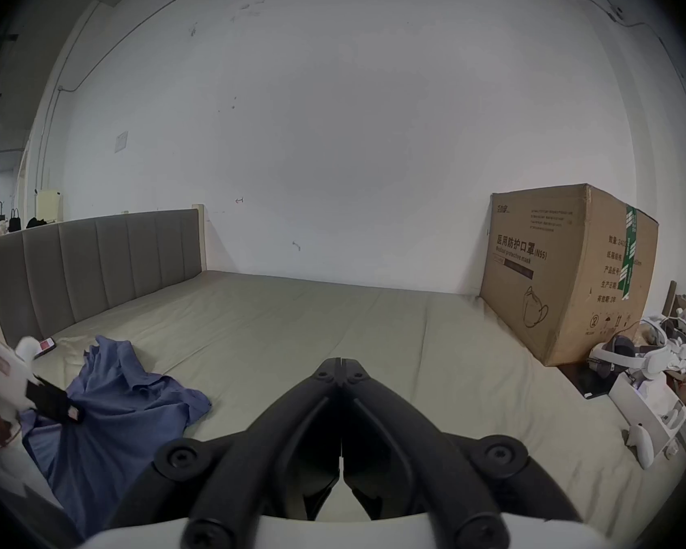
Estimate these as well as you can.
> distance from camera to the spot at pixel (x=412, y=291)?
approximately 1058 millimeters
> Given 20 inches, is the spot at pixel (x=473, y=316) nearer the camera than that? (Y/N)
N
